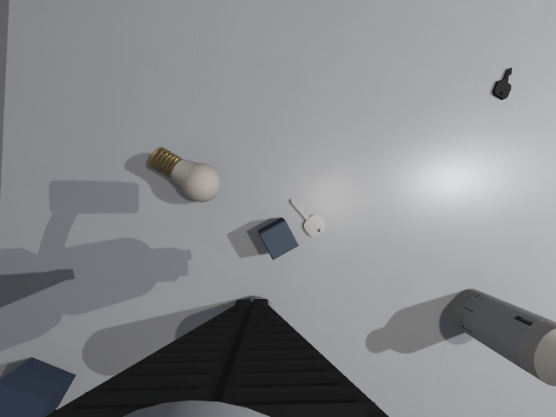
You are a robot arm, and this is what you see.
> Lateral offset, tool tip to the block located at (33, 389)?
241 mm to the left
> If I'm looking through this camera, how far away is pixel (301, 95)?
268 mm
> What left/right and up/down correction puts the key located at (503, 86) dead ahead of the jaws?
320 mm to the right, then 197 mm up
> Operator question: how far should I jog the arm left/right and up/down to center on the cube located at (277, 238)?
12 mm to the right, then 4 mm up
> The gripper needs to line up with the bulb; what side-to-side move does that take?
79 mm to the left
